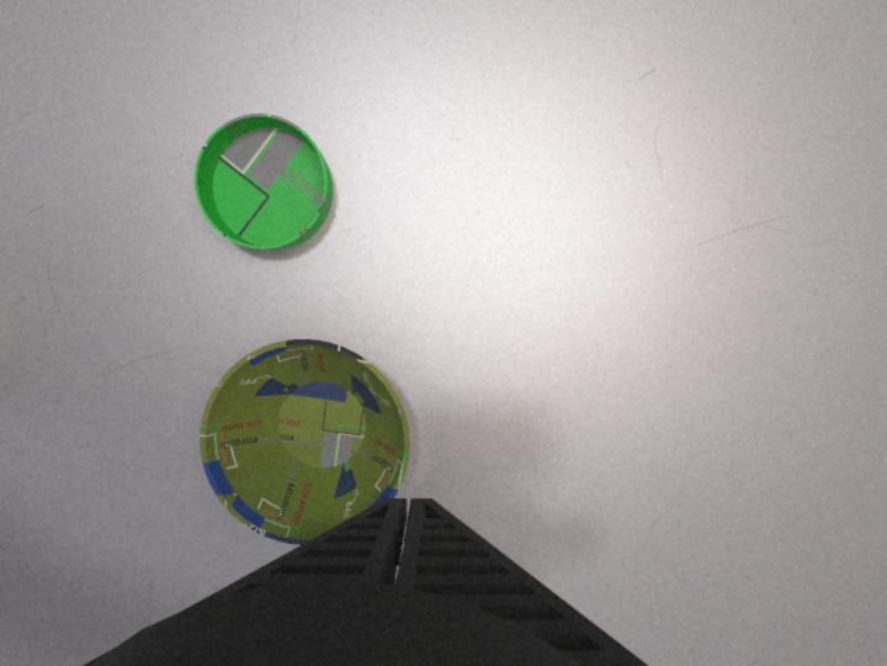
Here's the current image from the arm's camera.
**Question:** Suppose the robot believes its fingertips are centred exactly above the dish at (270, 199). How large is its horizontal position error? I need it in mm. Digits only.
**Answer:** 128

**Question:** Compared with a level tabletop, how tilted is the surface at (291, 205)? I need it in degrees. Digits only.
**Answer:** 0

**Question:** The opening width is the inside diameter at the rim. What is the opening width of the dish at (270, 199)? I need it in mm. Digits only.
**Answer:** 56

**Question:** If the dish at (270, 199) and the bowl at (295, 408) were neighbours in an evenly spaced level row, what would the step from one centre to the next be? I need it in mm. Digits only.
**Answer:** 115

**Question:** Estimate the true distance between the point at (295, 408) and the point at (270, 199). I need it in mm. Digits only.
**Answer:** 101

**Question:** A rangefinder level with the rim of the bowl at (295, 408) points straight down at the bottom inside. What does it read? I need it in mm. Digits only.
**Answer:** 32

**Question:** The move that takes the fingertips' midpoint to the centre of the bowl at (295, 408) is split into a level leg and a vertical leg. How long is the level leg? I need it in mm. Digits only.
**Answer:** 51

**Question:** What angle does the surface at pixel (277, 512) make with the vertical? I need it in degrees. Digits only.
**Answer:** 32

